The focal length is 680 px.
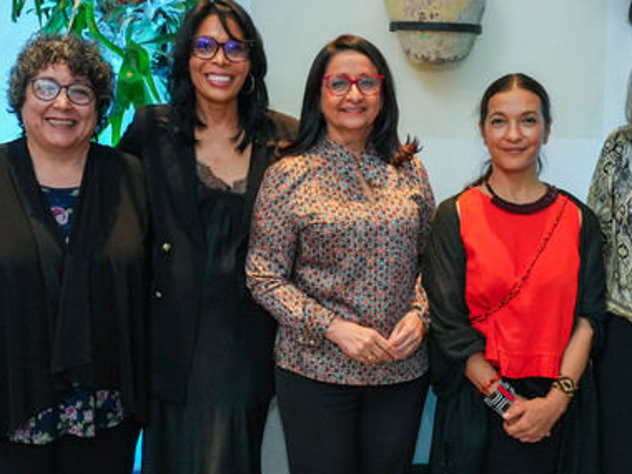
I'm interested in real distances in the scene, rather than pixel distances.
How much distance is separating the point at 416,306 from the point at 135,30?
4.14ft

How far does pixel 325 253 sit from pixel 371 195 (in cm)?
18

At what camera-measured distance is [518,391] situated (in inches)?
64.3

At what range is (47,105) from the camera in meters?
1.56

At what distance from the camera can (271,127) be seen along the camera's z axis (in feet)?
5.93

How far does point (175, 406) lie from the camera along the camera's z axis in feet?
5.62

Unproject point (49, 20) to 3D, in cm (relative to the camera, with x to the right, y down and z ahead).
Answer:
(-86, -70, 221)

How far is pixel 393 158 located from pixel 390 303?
0.36 m

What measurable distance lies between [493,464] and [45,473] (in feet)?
3.51

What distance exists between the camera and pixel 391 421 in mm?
1655

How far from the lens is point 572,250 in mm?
1607

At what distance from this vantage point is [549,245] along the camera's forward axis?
1.60 m

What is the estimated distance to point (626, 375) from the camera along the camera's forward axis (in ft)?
5.27

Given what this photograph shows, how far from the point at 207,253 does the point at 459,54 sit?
125 centimetres

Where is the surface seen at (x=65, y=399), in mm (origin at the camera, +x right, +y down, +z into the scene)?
(-576, 375, 1602)

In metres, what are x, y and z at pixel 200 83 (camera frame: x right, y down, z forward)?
(-0.29, -0.38, 1.69)

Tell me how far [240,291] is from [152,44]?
967mm

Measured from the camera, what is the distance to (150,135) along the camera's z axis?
176 centimetres

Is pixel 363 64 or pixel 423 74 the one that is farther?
pixel 423 74

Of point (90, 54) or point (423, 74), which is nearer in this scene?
point (90, 54)
